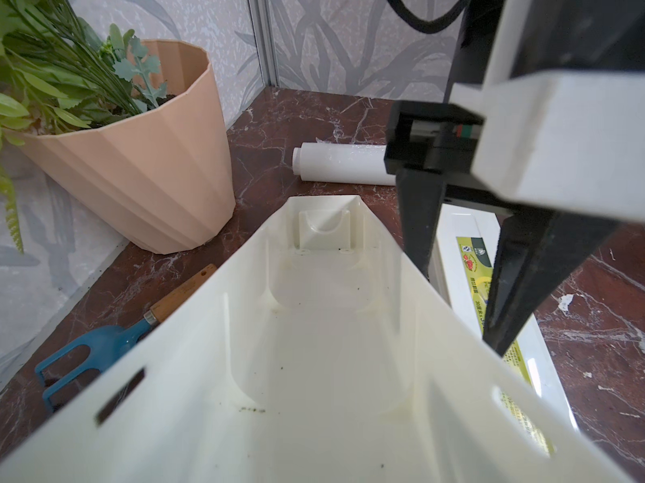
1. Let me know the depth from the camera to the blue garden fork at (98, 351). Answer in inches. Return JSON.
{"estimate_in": 10.7}
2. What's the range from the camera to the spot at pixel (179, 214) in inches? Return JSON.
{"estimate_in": 12.1}
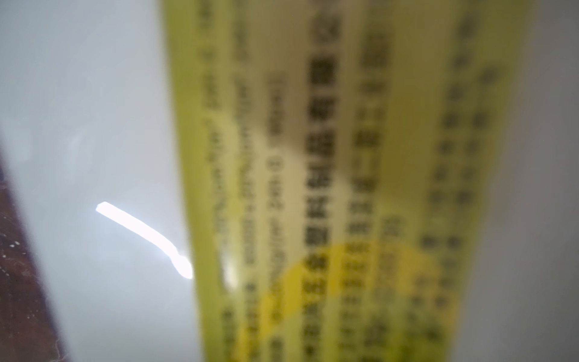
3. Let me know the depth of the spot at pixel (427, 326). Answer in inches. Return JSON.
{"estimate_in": 1.7}
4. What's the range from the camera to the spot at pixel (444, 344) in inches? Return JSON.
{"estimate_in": 1.7}
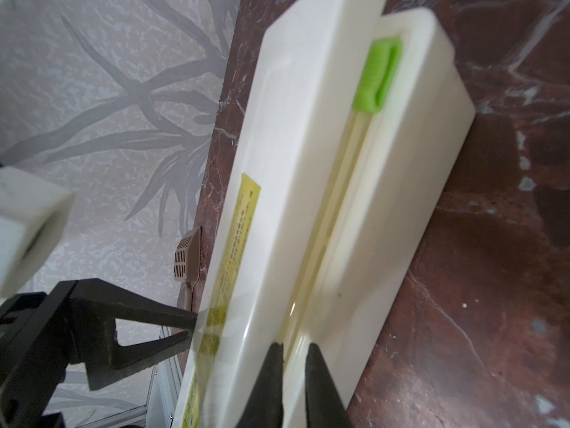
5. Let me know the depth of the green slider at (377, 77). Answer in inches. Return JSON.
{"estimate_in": 3.2}
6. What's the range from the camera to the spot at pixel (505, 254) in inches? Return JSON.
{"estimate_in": 4.4}
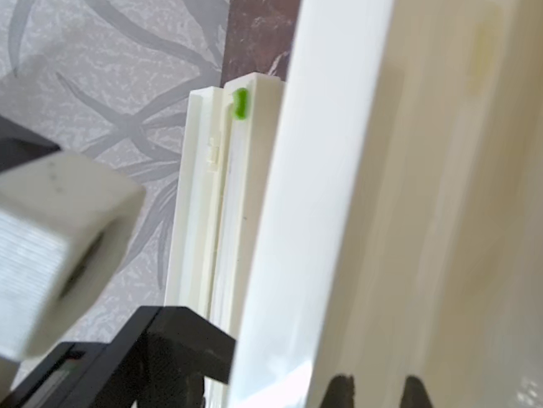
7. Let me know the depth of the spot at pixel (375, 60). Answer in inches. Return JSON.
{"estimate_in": 2.4}
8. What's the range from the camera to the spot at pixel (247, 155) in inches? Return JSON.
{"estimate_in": 12.4}
